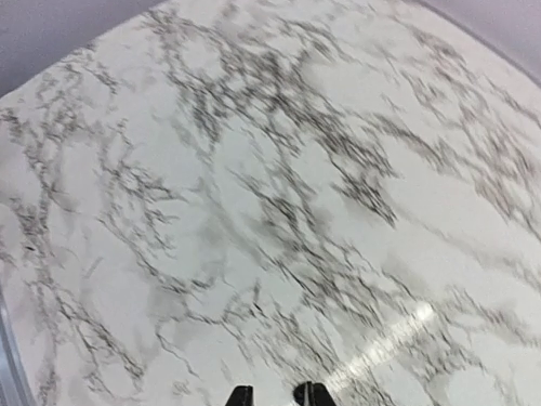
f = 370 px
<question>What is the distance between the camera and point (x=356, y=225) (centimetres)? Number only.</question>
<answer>33.5</answer>
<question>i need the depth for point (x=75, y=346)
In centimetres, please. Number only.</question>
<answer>30.1</answer>
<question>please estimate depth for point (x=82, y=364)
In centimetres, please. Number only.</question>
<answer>29.2</answer>
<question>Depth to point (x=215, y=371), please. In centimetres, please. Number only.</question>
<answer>28.2</answer>
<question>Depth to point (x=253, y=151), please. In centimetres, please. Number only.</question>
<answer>38.9</answer>
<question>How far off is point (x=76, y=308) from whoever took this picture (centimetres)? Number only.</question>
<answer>32.1</answer>
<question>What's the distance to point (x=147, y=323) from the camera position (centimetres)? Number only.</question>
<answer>30.8</answer>
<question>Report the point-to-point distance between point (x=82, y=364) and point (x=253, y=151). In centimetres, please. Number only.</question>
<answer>27.3</answer>
